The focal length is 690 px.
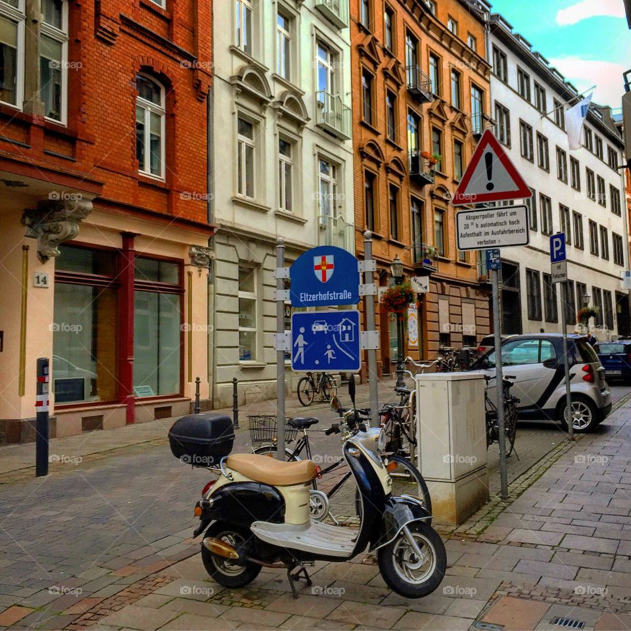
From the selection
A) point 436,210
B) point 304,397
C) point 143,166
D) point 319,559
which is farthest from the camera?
point 436,210

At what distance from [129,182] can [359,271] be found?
9.72 metres

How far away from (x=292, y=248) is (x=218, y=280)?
12.8ft

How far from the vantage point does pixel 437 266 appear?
1216 inches

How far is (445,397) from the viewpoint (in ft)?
19.3

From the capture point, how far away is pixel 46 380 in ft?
29.5

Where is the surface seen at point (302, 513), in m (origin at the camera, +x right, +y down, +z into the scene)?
(-0.08, 1.29, 4.52)

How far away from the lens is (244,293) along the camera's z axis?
1811cm

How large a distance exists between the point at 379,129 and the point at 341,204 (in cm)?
485

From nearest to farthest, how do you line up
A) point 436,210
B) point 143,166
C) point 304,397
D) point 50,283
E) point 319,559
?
point 319,559, point 50,283, point 143,166, point 304,397, point 436,210

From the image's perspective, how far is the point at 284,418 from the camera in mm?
6094

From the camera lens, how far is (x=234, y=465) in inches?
184

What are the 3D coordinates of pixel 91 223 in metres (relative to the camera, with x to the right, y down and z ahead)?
(-4.27, -1.75, 13.24)

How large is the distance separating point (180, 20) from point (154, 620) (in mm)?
14933

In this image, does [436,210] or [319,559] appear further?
[436,210]

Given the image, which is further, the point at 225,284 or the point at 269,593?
the point at 225,284

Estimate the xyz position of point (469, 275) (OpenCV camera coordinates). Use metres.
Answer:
(7.59, -1.99, 34.16)

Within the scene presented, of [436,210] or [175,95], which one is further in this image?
[436,210]

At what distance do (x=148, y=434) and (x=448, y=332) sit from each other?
20.9 metres

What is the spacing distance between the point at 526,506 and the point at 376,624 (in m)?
3.06

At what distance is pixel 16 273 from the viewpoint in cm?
1182

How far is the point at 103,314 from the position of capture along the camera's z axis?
13.9 m

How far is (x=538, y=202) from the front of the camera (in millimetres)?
41906
